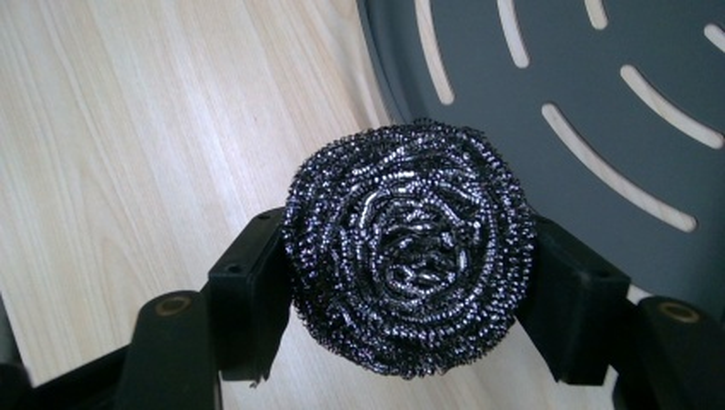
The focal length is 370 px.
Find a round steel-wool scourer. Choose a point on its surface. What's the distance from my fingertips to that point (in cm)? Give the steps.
Where the fingertips would meet: at (391, 226), depth ≈ 11.2 cm
Round steel-wool scourer: at (409, 233), depth ≈ 6.6 cm
Ahead = object depth - fingertip depth = 6.6 - 11.2 = -4.6 cm
Right of the fingertips ≈ 0.0 cm
Down from the fingertips ≈ -0.2 cm
Straight-line distance = sqrt(ahead^2 + right^2 + down^2) = sqrt((-4.6)^2 + 0.0^2 + (-0.2)^2) = 4.6 cm
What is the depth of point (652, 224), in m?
0.172
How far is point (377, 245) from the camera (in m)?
0.066
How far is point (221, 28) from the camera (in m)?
0.201
